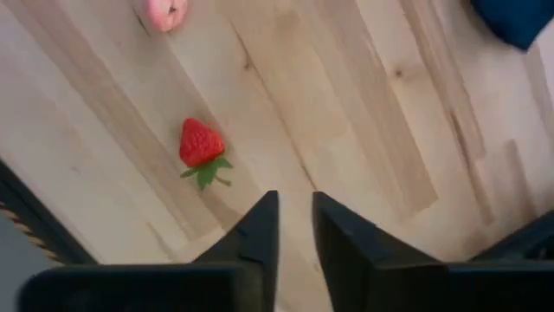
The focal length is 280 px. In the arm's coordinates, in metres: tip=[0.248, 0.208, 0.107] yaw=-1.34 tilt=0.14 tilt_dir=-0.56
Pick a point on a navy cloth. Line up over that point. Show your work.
Navy cloth: at (516, 18)
Spot straight below the gripper: (274, 139)
Offset right in the picture ~ 0.197 m
Offset up in the picture ~ 0.094 m
Picture right, in the arm's axes = (cos(yaw), sin(yaw)) = (cos(-1.34), sin(-1.34)) = (0.229, -0.973)
Picture up, in the arm's axes = (-sin(yaw), cos(yaw)) = (0.973, 0.229)
Move = offset right * picture right + offset up * picture up = 0.197 * (0.229, -0.973) + 0.094 * (0.973, 0.229) = (0.137, -0.170) m
Target = tip + move = (0.248, 0.208) + (0.137, -0.170) = (0.385, 0.038) m
Distance to move = sqrt(0.137**2 + (-0.170)**2) = 0.218 m
Lined up before moving (within 0.02 m)? 0.218 >= 0.02, so no
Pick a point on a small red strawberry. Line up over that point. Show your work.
Small red strawberry: at (202, 144)
Spot straight below the gripper: (274, 139)
Offset right in the picture ~ -0.052 m
Offset up in the picture ~ 0.001 m
Picture right, in the arm's axes = (cos(yaw), sin(yaw)) = (cos(-1.34), sin(-1.34)) = (0.229, -0.973)
Picture up, in the arm's axes = (-sin(yaw), cos(yaw)) = (0.973, 0.229)
Move = offset right * picture right + offset up * picture up = -0.052 * (0.229, -0.973) + 0.001 * (0.973, 0.229) = (-0.011, 0.051) m
Target = tip + move = (0.248, 0.208) + (-0.011, 0.051) = (0.237, 0.259) m
Distance to move = sqrt((-0.011)**2 + 0.051**2) = 0.052 m
Lined up before moving (within 0.02 m)? 0.052 >= 0.02, so no
